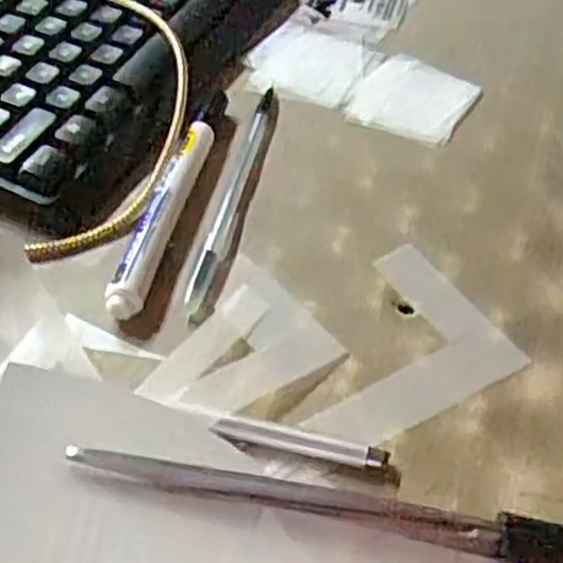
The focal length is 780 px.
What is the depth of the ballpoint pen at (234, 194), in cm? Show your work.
Opposite edges: (278, 100), (188, 325)
Actual size across the line of sight ≈ 10.9 cm
Apparent size = √((278 − 188)² + (325 − 100)²) = 242 px
Depth = focal length × actual size ÷ apparent size = 780 × 10.9 ÷ 242 = 35.1 cm
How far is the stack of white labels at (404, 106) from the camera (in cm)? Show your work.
Opposite edges: (360, 80), (460, 123)
Actual size across the line of sight ≈ 5.4 cm
Apparent size = √((460 − 360)² + (123 − 80)²) = 109 px
Depth = focal length × actual size ÷ apparent size = 780 × 5.4 ÷ 109 = 38.6 cm
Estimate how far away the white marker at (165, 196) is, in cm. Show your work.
Opposite edges: (216, 95), (118, 324)
Actual size across the line of sight ≈ 11.1 cm
Apparent size = √((216 − 118)² + (324 − 95)²) = 249 px
Depth = focal length × actual size ÷ apparent size = 780 × 11.1 ÷ 249 = 34.8 cm
